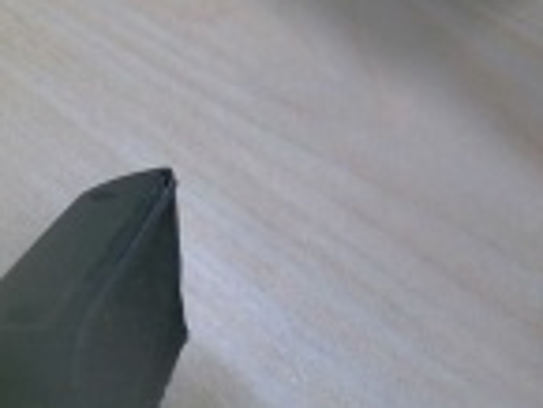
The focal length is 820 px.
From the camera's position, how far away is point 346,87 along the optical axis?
143 millimetres

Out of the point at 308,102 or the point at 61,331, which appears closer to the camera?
the point at 61,331

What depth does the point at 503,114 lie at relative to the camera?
0.137 metres

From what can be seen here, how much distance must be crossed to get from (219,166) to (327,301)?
30 millimetres

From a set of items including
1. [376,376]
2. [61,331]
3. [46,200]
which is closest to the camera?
[61,331]

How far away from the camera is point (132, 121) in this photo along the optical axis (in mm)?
143

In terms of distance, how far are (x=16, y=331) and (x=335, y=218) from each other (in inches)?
2.69

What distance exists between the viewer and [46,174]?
0.138m

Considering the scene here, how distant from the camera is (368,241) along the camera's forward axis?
0.414ft

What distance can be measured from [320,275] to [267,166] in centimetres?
2.2

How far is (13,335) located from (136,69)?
3.47 inches

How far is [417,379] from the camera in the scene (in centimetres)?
11.4

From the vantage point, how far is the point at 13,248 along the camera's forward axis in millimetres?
131

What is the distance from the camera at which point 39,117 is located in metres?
0.145

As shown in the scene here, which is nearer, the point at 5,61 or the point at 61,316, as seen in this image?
the point at 61,316

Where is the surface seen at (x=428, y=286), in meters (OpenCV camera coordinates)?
(0.024, 0.012, 0.121)

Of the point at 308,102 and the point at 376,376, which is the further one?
the point at 308,102

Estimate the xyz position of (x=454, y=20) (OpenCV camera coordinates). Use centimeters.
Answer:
(3.5, -3.5, 15.0)

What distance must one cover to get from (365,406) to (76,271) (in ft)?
0.170

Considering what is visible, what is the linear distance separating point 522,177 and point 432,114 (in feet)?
0.063

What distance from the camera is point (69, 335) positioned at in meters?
0.069

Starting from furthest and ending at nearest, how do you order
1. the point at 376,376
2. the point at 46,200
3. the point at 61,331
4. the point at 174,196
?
the point at 46,200, the point at 376,376, the point at 174,196, the point at 61,331

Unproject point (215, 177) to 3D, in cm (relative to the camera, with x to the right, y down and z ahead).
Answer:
(-0.9, -0.4, 13.5)
